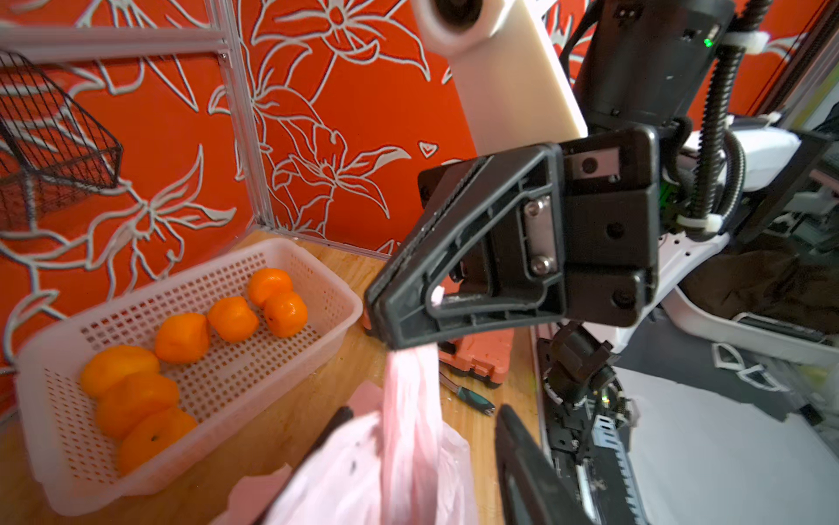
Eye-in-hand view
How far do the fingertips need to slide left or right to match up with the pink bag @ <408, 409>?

Left 0.5 centimeters

